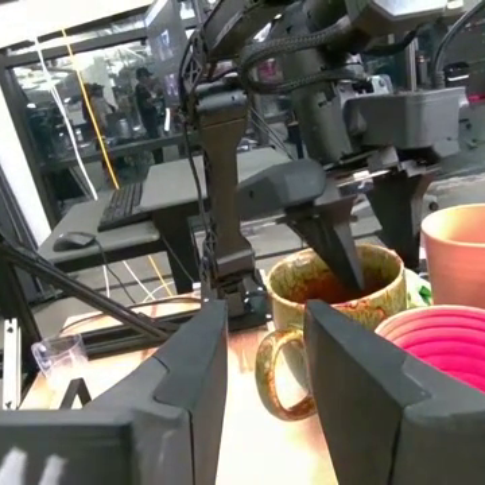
Increasing the gripper's distance from the red mug near (461, 338) requires a lateral move to the left.
Left/right direction to push the red mug near (461, 338) to the brown mug near (299, 280): left.
